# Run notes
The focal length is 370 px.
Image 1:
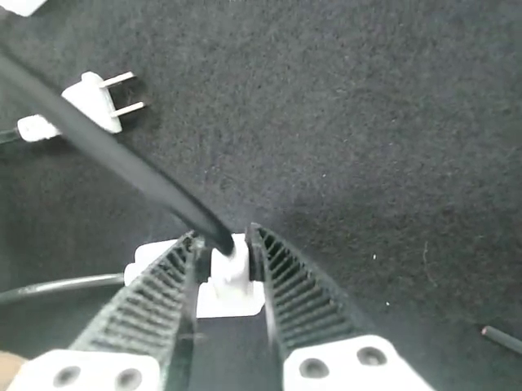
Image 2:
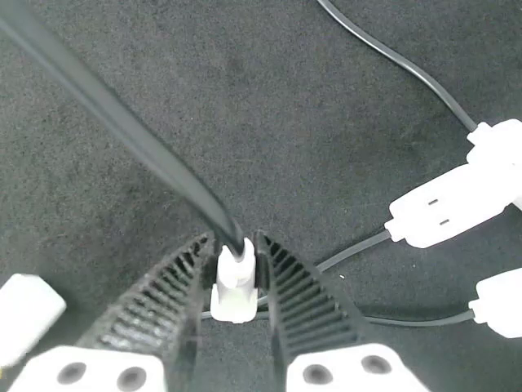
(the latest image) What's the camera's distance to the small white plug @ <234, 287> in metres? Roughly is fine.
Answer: The camera is separated from the small white plug @ <234, 287> by 0.11 m.
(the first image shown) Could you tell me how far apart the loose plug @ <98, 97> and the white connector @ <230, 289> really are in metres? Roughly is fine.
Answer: The direct distance between the loose plug @ <98, 97> and the white connector @ <230, 289> works out to 0.09 m.
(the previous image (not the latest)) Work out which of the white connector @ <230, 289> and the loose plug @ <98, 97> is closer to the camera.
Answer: Out of the white connector @ <230, 289> and the loose plug @ <98, 97>, closest to the camera is the white connector.
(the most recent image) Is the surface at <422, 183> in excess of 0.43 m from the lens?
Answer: no
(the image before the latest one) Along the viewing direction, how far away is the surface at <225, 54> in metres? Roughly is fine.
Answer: The camera is separated from the surface at <225, 54> by 0.15 m.
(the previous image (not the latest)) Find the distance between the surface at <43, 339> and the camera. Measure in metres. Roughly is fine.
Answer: Looking through the camera, the surface at <43, 339> is about 0.18 m away.
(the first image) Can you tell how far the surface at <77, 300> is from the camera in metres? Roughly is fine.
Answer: The range from the camera to the surface at <77, 300> is 0.17 m.
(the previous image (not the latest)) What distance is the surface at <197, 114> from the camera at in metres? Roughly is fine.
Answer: The depth of the surface at <197, 114> is 0.15 m.
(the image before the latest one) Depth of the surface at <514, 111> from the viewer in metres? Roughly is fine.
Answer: The z-distance from the camera to the surface at <514, 111> is 0.13 m.
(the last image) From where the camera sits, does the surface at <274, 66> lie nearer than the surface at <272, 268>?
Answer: no
